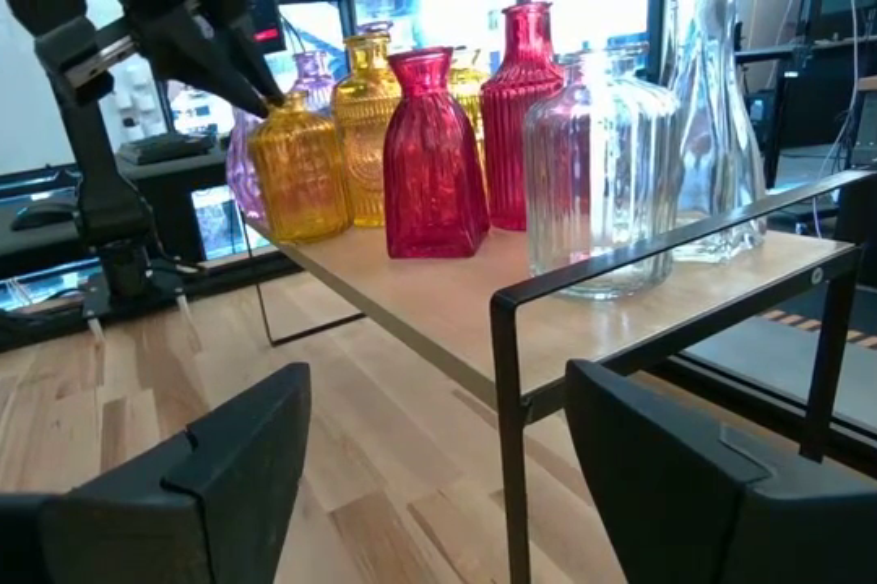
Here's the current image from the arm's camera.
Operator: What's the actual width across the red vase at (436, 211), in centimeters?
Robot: 5.2 centimeters.
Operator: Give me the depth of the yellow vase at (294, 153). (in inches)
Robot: 13.6 inches.
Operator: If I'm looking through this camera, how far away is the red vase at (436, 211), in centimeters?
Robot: 29.3 centimeters.
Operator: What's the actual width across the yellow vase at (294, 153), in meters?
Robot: 0.055 meters.
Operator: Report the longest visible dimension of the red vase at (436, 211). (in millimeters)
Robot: 110 millimeters.
